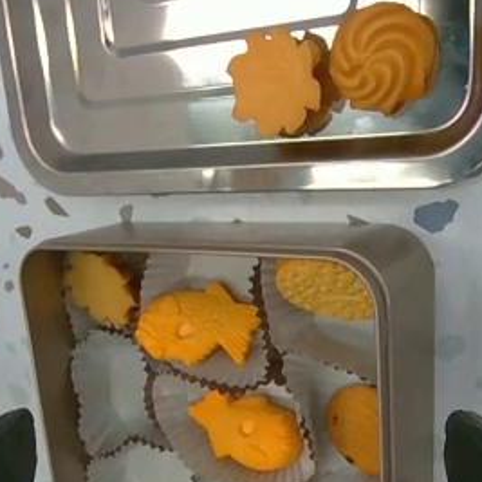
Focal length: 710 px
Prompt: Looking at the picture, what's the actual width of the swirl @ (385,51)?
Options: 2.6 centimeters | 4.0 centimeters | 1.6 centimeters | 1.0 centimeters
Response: 4.0 centimeters

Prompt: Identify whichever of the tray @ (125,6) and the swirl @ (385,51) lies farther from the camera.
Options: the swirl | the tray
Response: the tray

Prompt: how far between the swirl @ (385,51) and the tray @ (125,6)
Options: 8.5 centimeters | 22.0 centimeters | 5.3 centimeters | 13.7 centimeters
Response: 13.7 centimeters

